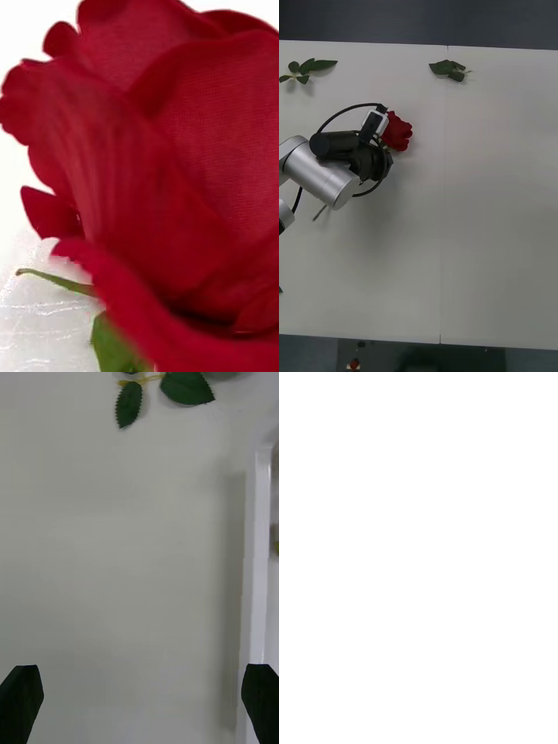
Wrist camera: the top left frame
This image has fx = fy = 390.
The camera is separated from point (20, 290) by 0.119 m.
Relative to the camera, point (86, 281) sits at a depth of 0.119 m.
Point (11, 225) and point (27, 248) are 0.010 m apart.
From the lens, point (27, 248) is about 0.124 m away.
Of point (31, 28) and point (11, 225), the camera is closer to point (11, 225).
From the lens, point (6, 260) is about 0.123 m away.
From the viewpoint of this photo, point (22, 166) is 0.134 m away.
